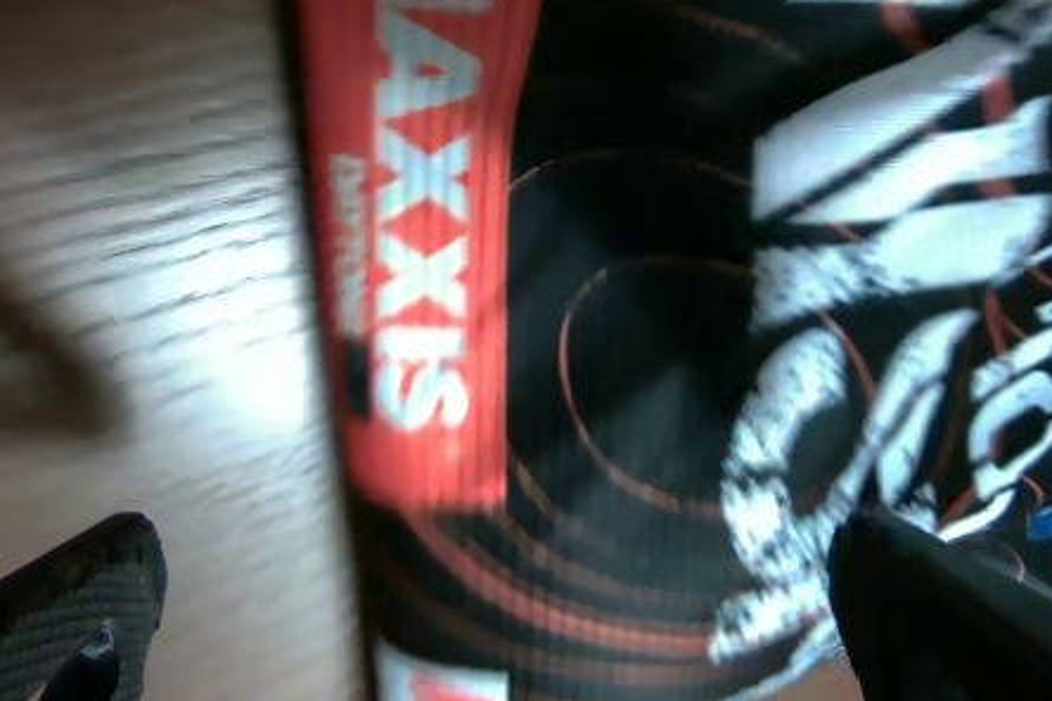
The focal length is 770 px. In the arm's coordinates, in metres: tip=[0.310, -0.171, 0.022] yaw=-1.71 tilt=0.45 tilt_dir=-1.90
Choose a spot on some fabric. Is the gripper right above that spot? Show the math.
Fabric: at (780, 159)
Spot straight below the gripper: (475, 523)
Offset right in the picture: about 0.040 m
Offset up in the picture: about 0.044 m
Picture right, in the arm's axes = (cos(yaw), sin(yaw)) = (cos(-1.71), sin(-1.71)) = (-0.139, -0.990)
Picture up, in the arm's axes = (-sin(yaw), cos(yaw)) = (0.990, -0.139)
Move = offset right * picture right + offset up * picture up = 0.040 * (-0.139, -0.990) + 0.044 * (0.990, -0.139) = (0.038, -0.046) m
New position = tip + move = (0.310, -0.171) + (0.038, -0.046) = (0.348, -0.217) m
Distance to move = sqrt(0.038^2 + (-0.046)^2) = 0.060 m
Lined up (within 0.02 m)? 0.060 >= 0.02, so no
